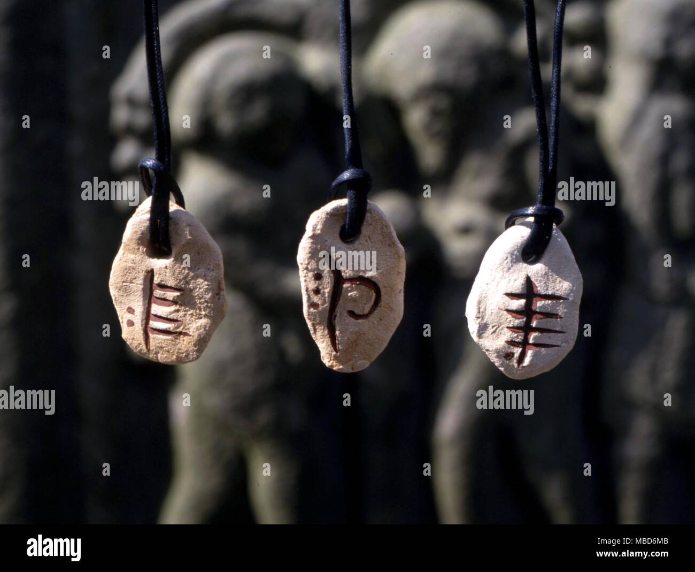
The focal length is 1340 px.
Seen from the camera, the oval stone pendant near (351, 285) lies at a depth of 27.3 cm.
The range from the camera to the black cord knot near (160, 203) is 27.3 cm.
Measured from the camera, pixel (155, 251) is 27.9 cm away.
In this image, the depth of pixel (314, 267) is roughly 27.1 cm.
The distance from the camera to pixel (542, 274) is 27.2 cm.
The distance from the camera to pixel (353, 328) is 27.6 cm.
